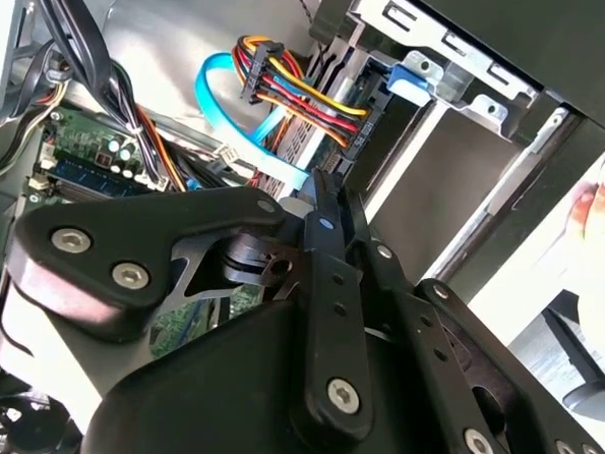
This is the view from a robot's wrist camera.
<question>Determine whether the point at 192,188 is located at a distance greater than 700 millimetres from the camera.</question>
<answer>no</answer>
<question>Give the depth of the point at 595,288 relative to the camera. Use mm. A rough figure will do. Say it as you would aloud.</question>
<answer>three hundred ninety-nine millimetres</answer>
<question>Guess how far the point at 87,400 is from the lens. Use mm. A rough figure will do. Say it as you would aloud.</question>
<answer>sixty-four millimetres</answer>
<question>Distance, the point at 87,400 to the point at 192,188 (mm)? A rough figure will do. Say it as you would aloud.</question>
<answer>two hundred twenty-seven millimetres</answer>
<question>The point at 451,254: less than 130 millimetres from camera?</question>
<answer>no</answer>
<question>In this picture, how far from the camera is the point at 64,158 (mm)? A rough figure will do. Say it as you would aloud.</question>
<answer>two hundred ninety-five millimetres</answer>
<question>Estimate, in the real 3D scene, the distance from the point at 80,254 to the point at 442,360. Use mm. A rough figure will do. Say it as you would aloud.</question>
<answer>seventy-two millimetres</answer>
